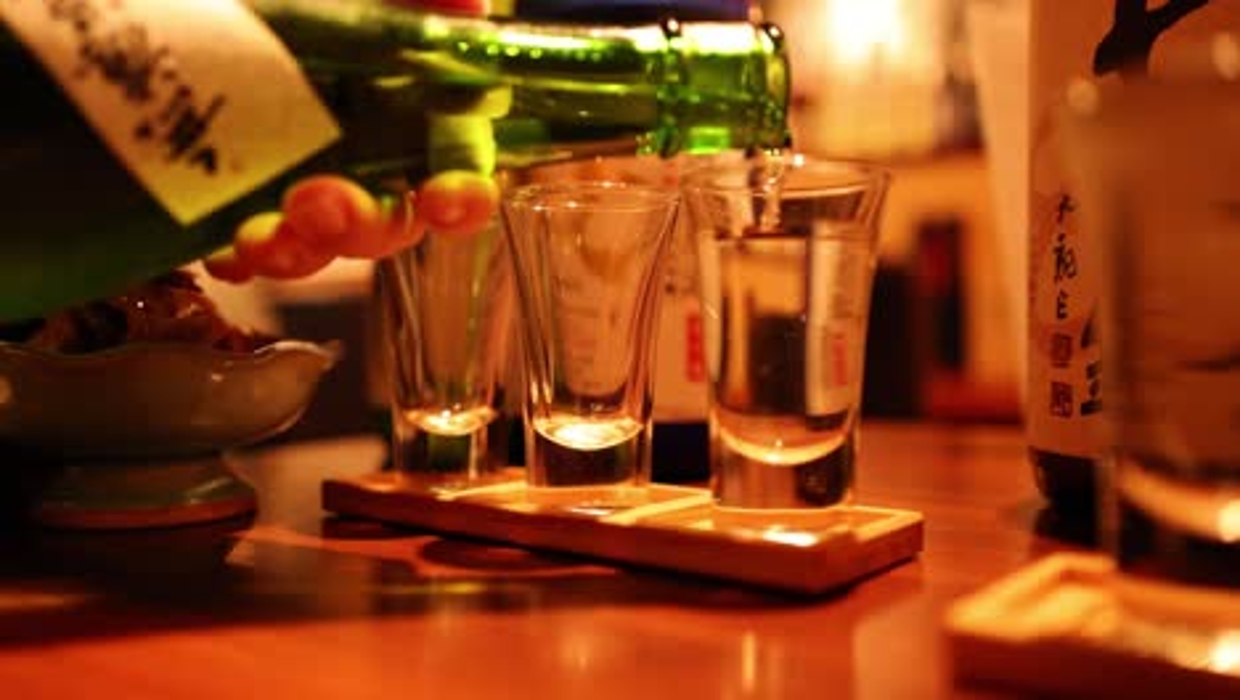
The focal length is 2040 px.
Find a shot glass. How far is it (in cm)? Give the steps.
Location: (785, 324)
Edge pixels: (780, 507), (790, 155)
Span in the image = √((790 - 780)² + (507 - 155)²) = 352 px
True span ≈ 9.1 cm
Distance = focal length × true span / span in the image = 2040 × 9.1 / 352 = 52.7 cm
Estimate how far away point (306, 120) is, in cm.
52.4
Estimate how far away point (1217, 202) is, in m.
0.405
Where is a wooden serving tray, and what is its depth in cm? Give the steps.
Location: (653, 531)
Edge pixels: (324, 499), (912, 552)
Span in the image = √((912 - 324)² + (552 - 499)²) = 590 px
True span ≈ 15.3 cm
Distance = focal length × true span / span in the image = 2040 × 15.3 / 590 = 52.9 cm
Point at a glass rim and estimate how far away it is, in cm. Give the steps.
Location: (796, 165)
Edge pixels: (682, 178), (888, 173)
Span in the image = √((888 - 682)² + (178 - 173)²) = 206 px
True span ≈ 5.4 cm
Distance = focal length × true span / span in the image = 2040 × 5.4 / 206 = 53.5 cm
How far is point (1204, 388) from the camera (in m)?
0.414
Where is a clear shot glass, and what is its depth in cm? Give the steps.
Location: (589, 335)
Edge pixels: (586, 507), (589, 181)
Span in the image = √((589 - 586)² + (507 - 181)²) = 326 px
True span ≈ 9.0 cm
Distance = focal length × true span / span in the image = 2040 × 9.0 / 326 = 56.3 cm
